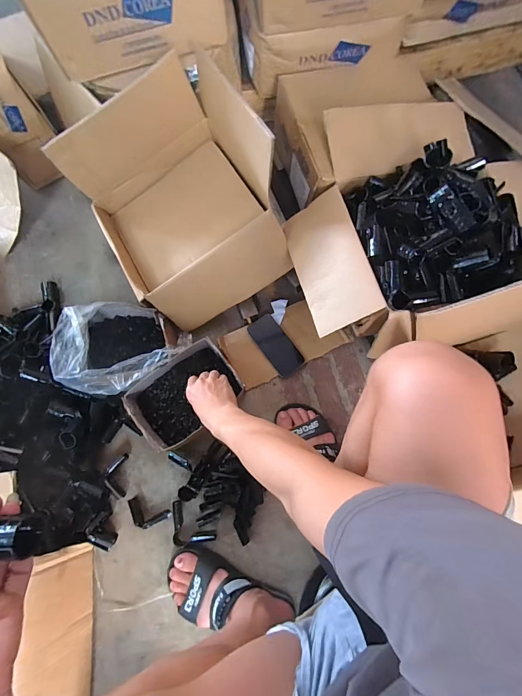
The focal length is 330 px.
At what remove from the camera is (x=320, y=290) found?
62.7cm

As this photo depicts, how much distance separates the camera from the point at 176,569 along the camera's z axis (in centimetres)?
61.5

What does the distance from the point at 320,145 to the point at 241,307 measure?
36.7cm

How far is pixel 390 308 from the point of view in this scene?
55.0 cm

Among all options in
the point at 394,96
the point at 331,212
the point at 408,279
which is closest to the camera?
the point at 408,279

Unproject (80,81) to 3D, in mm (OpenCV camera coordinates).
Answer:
(-346, -509, 622)

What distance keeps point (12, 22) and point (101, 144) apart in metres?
0.544

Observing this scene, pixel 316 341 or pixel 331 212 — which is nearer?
pixel 331 212

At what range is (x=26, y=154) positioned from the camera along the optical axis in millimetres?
783

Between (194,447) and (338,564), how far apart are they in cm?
47.0

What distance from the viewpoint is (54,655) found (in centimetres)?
53.4

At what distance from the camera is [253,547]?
642 millimetres

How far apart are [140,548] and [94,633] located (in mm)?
155

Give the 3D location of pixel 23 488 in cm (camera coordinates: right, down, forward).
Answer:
(-42.2, 25.0, 57.8)

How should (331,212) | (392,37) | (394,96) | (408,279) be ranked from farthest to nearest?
1. (394,96)
2. (392,37)
3. (331,212)
4. (408,279)

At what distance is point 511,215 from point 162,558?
91.6 cm

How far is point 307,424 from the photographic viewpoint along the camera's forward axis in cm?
67.9

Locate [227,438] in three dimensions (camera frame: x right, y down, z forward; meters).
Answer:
(-0.051, 0.135, 0.484)

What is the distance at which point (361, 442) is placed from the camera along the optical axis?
0.412m

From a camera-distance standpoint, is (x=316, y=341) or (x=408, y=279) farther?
(x=316, y=341)

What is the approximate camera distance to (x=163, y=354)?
645 mm
